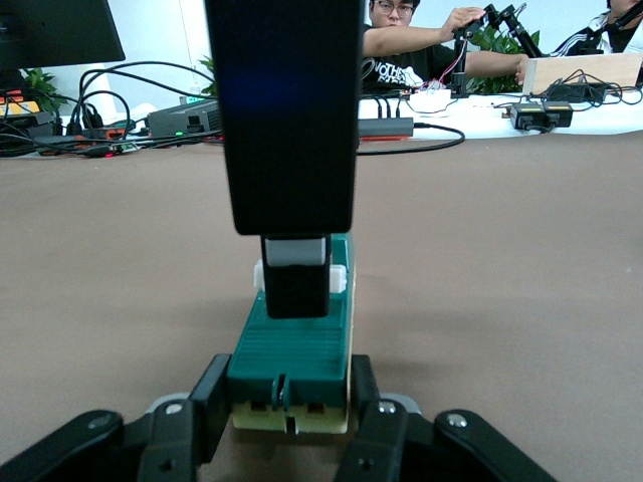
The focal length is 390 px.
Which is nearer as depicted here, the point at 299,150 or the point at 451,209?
the point at 299,150

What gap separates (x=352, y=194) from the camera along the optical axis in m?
0.100

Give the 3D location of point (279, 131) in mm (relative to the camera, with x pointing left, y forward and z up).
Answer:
(10, 90, 26)

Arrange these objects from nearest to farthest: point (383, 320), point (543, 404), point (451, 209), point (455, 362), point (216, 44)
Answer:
1. point (216, 44)
2. point (543, 404)
3. point (455, 362)
4. point (383, 320)
5. point (451, 209)

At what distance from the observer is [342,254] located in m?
0.192

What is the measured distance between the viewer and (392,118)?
64.6 centimetres

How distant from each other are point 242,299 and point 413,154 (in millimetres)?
372

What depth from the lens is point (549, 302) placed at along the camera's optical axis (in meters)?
0.213

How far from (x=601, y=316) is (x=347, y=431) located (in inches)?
5.82

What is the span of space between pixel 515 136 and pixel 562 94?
41.9cm

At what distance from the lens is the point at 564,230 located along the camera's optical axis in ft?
0.953

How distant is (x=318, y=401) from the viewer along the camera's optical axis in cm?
13.5

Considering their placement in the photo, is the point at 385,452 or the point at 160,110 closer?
the point at 385,452

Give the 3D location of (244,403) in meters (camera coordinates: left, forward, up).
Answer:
(0.029, 0.141, -0.057)

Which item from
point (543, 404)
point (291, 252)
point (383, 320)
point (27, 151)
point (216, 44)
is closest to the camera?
point (216, 44)

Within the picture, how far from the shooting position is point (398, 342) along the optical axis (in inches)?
7.55

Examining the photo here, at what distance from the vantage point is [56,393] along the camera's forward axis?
0.578 ft

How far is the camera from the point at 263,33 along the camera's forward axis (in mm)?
79

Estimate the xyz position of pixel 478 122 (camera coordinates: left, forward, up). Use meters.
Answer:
(-0.304, 0.762, 0.243)

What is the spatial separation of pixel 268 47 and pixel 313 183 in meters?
0.032

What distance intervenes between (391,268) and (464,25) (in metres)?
1.179
